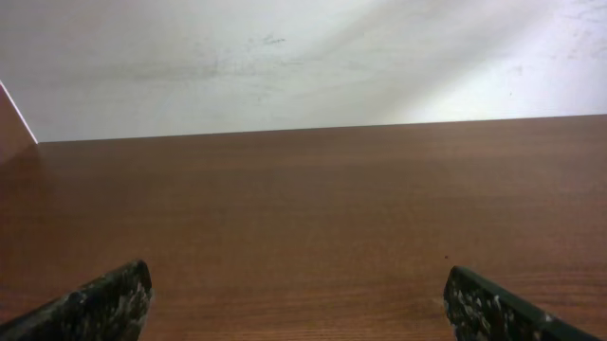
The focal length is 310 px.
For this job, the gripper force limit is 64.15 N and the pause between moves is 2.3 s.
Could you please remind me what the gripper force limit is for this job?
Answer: 64.15 N
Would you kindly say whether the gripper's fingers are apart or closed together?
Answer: Apart (open)
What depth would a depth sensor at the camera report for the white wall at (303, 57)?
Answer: 56.1cm
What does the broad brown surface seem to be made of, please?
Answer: It seems to be made of wood or a wood-look material.
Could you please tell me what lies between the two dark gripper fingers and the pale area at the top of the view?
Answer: A flat brown surface lies between the gripper fingers and the pale area.
